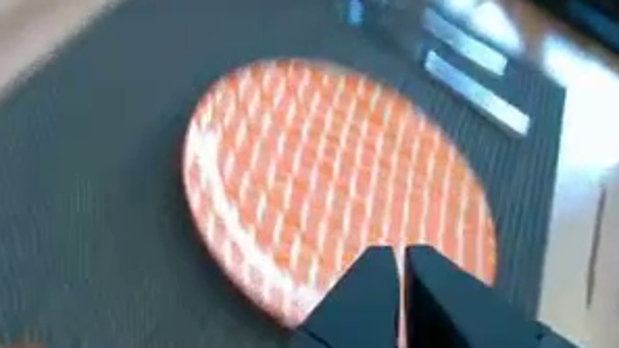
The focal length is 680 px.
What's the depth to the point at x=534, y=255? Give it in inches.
~20 in.
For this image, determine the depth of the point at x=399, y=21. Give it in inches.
~24 in.
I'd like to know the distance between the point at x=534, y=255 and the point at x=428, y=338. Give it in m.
~0.44 m.
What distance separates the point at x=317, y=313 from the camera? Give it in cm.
~8 cm.
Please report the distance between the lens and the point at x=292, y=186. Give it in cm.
~43 cm.
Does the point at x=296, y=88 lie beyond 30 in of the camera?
No.
